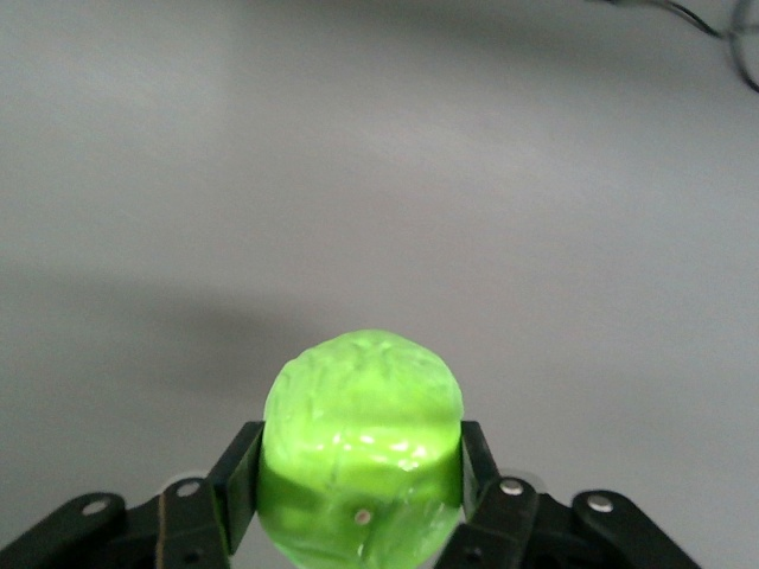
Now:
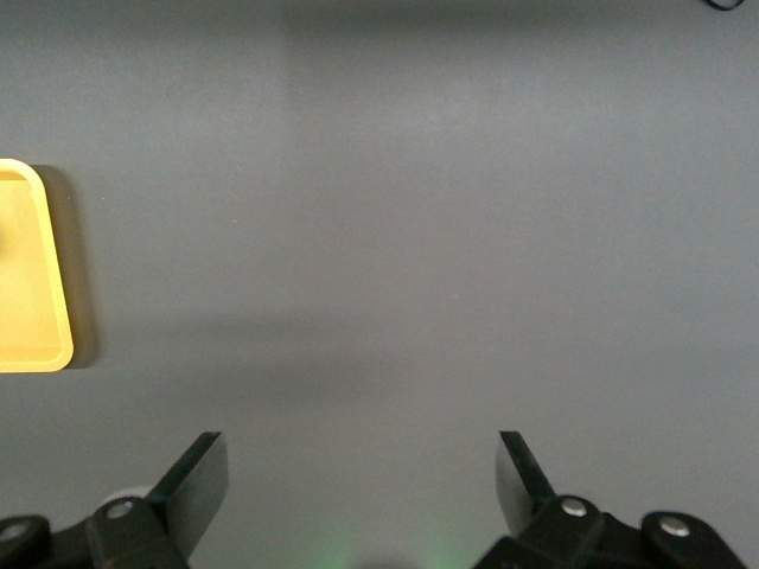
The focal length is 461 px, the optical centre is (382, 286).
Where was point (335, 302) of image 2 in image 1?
[240, 337]
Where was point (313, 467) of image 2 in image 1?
hidden
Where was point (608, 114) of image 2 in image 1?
[613, 182]
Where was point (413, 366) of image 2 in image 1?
hidden
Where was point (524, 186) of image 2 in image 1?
[500, 245]
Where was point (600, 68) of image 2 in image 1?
[614, 127]
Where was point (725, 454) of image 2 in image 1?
out of view
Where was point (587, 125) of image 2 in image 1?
[587, 189]
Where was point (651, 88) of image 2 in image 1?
[666, 164]
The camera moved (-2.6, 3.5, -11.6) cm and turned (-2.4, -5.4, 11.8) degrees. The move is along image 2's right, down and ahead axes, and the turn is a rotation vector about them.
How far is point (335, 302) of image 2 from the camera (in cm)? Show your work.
In image 1: (240, 337)
Lens distortion: small
With the camera's turn undone = (240, 337) rotated by (2.4, 5.4, -11.8) degrees = (298, 339)
Disparity in x = 298 − 335 = -37 px
Pixels from centre = 298 − 382 = -84 px
Depth = (focal length × move right − pixels from centre × move ahead) / disparity = (461 × (-2.6) − (-84) × (-11.6)) / (-37) = (-1198.6 − 974.4) / (-37) = -2173 / (-37) = 58.7 cm
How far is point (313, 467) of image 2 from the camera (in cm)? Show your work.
In image 1: hidden, so can't triangulate
Depth ≈ 64.1 cm
